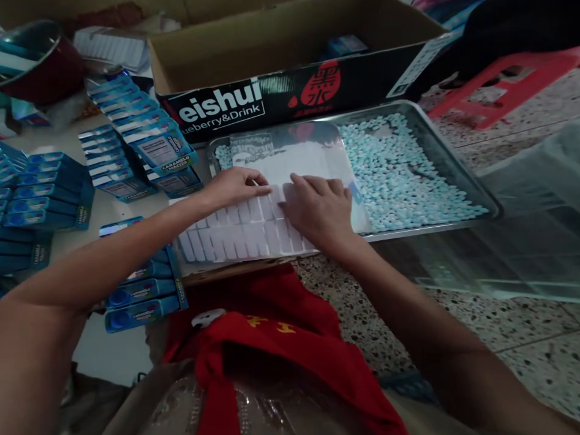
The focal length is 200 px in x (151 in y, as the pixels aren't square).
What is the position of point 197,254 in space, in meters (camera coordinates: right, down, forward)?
(-0.169, 0.090, 0.331)

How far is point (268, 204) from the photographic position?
13.67 inches

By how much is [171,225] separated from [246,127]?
0.391m

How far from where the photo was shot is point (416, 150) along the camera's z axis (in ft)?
1.719

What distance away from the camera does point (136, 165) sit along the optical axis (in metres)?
0.331

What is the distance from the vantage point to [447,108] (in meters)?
1.712

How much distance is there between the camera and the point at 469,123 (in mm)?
1675

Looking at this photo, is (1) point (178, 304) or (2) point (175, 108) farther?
(2) point (175, 108)

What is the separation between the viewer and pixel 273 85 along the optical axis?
0.391 meters

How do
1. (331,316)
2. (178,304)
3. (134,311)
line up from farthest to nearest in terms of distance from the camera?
(331,316) > (178,304) > (134,311)

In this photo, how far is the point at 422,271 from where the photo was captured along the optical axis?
746mm

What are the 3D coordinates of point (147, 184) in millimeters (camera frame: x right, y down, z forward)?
(-300, -96, 360)

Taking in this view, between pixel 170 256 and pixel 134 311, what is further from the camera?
pixel 170 256

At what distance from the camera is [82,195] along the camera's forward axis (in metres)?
0.348

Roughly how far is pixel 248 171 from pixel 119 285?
306mm

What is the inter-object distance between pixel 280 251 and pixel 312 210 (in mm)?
123

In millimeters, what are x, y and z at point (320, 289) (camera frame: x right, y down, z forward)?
(144, 480, 1050)

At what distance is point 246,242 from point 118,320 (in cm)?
24.0

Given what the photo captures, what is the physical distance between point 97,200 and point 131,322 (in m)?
0.391

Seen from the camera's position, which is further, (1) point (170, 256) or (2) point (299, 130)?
(2) point (299, 130)

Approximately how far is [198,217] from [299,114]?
414 millimetres

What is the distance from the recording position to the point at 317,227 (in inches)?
11.44

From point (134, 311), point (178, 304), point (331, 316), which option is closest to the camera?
point (134, 311)
